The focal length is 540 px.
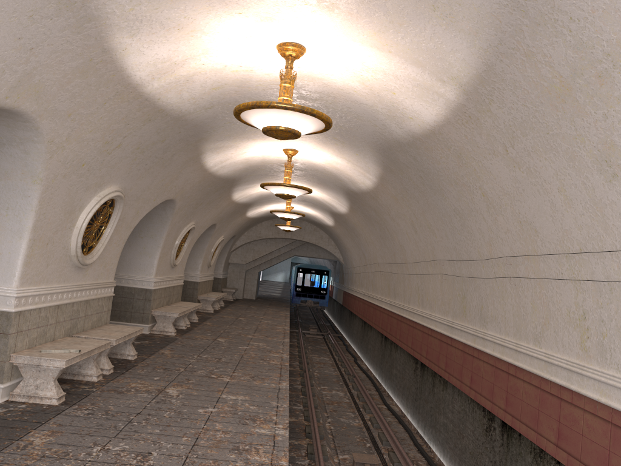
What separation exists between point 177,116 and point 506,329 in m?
4.88

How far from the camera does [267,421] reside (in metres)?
6.18

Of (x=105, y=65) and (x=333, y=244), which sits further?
(x=333, y=244)

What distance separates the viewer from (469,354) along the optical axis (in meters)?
7.56

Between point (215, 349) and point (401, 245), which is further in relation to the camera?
point (401, 245)

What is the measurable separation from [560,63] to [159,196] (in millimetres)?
7458

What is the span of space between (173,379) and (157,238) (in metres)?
4.72

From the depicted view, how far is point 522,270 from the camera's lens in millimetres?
5817

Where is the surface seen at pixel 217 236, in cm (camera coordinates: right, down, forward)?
(-320, 11, 1849)

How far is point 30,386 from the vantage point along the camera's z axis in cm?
595

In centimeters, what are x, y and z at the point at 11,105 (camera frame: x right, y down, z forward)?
(-246, -105, 443)

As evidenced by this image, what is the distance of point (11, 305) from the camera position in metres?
5.87

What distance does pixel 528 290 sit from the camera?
5739mm

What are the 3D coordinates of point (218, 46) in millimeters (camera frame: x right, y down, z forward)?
(-918, -1864, 5374)

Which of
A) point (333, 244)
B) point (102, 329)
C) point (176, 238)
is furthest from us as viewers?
point (333, 244)

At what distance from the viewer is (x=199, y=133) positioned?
8054mm

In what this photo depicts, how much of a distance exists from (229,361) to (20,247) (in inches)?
180

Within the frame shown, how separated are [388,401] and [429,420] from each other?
2.92 metres

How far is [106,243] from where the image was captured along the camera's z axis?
8.06m

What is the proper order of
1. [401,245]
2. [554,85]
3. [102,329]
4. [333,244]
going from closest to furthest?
[554,85]
[102,329]
[401,245]
[333,244]

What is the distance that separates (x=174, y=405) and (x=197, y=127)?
3819mm

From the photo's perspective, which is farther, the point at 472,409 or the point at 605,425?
the point at 472,409

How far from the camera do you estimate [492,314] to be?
268 inches
